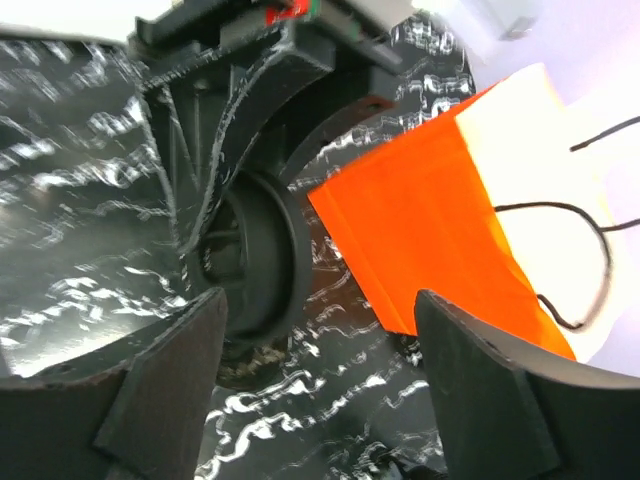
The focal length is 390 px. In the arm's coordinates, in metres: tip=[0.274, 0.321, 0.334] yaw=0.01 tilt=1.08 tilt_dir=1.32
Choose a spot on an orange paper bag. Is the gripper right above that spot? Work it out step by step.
Orange paper bag: pixel (407, 214)
Where the gripper would land: (294, 296)
Gap right in the picture ≈ 0.156 m
Gap up in the picture ≈ 0.075 m
Picture right, in the arm's axes = (cos(yaw), sin(yaw)) = (cos(0.01), sin(0.01)) = (1.000, 0.010)
Picture up, in the arm's axes = (-sin(yaw), cos(yaw)) = (-0.010, 1.000)
Move = gap right × picture right + gap up × picture up = 0.156 × (1.000, 0.010) + 0.075 × (-0.010, 1.000) = (0.155, 0.077) m
New position = tip + move = (0.274, 0.321) + (0.155, 0.077) = (0.429, 0.398) m
Distance to move = √(0.155² + 0.077²) = 0.173 m
Lined up (within 0.02 m)? 0.173 ≥ 0.02, so no
